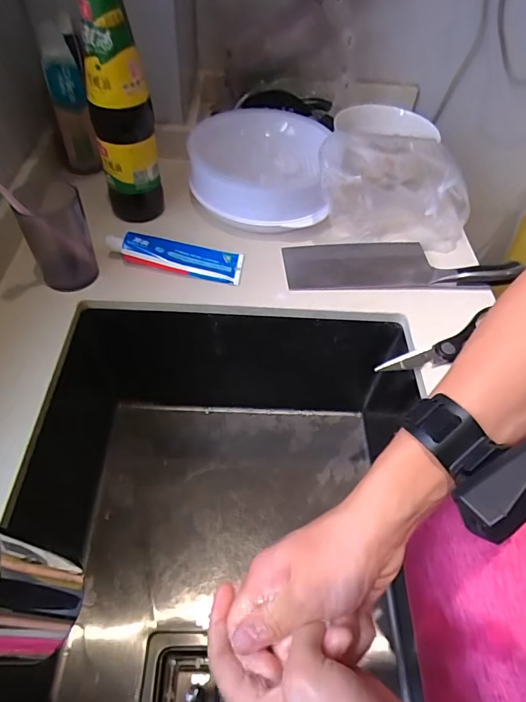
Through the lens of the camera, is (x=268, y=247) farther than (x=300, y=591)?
Yes

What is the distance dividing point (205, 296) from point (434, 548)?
13.54 inches

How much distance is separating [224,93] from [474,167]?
1.712 feet

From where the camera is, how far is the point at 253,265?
1.948 ft

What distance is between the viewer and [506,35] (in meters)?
0.732

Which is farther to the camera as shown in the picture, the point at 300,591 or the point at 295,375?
the point at 295,375

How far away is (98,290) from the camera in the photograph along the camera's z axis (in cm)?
51.2

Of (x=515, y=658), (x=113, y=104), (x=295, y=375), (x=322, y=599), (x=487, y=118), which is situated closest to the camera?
(x=322, y=599)

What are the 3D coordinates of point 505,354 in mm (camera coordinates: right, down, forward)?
(160, 2, 292)

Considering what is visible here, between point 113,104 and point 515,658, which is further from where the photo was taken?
point 113,104

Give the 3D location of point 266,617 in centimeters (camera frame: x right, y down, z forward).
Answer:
(0.2, 17.2, 28.4)

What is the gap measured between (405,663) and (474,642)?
310 millimetres

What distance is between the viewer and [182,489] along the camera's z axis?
596mm

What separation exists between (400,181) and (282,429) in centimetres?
40.0

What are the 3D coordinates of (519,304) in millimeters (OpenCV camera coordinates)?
(172, -31, 297)

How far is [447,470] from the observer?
11.37 inches

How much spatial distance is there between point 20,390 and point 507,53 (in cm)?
92.6

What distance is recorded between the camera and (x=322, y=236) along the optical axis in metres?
0.596

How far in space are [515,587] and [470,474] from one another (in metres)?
0.127

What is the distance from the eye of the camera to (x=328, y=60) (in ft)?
2.500

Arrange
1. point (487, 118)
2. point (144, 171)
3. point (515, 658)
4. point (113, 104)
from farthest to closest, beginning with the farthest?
1. point (487, 118)
2. point (144, 171)
3. point (113, 104)
4. point (515, 658)

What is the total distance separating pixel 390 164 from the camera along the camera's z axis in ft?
1.967

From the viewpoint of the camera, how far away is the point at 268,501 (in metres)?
0.604
